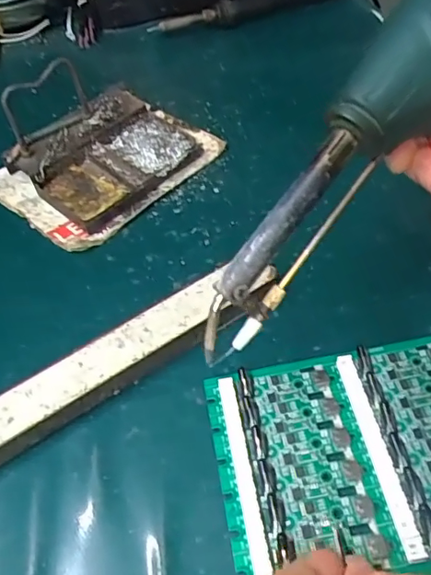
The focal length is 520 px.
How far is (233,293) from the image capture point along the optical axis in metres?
0.208

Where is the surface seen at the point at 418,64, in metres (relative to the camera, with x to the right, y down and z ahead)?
(0.078, -0.086, 0.199)

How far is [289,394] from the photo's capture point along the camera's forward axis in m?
0.270

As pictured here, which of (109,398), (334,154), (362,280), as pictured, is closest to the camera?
(334,154)

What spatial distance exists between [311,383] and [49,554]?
0.481ft

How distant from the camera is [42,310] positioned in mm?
323

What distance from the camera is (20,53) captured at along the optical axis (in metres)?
0.511

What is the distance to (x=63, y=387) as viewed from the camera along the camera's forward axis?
26.6 cm

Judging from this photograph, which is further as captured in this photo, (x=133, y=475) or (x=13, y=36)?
(x=13, y=36)

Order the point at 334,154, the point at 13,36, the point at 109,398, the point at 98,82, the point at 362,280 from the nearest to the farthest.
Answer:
the point at 334,154
the point at 109,398
the point at 362,280
the point at 98,82
the point at 13,36

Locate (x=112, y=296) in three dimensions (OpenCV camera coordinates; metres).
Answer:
(-0.063, 0.006, 0.321)

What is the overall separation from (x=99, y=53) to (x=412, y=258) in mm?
373

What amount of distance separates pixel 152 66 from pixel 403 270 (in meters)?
0.319

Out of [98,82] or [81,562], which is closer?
[81,562]

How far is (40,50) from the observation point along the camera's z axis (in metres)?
0.516

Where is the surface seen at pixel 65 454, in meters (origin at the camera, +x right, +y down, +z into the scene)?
(-0.074, 0.083, 0.261)

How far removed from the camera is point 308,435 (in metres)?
0.256

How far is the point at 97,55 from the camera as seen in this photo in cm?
50.9

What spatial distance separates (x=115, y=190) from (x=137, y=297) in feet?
0.298

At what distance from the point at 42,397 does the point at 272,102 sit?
0.314 m

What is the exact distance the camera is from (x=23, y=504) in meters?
0.247

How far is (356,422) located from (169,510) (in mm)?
98

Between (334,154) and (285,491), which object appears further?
(285,491)
